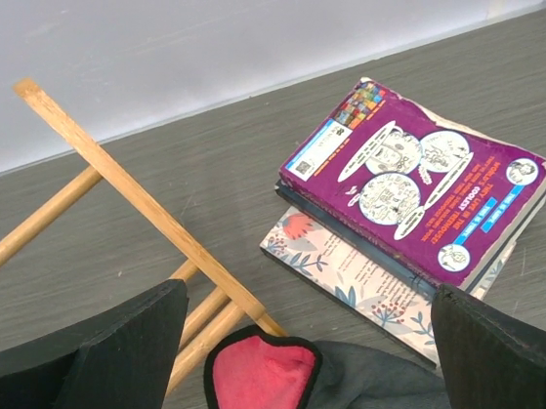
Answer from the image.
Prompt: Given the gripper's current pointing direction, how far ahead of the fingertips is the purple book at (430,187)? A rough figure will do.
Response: ~0.18 m

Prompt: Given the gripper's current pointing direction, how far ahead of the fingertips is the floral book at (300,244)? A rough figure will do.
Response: ~0.17 m

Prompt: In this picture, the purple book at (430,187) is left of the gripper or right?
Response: right

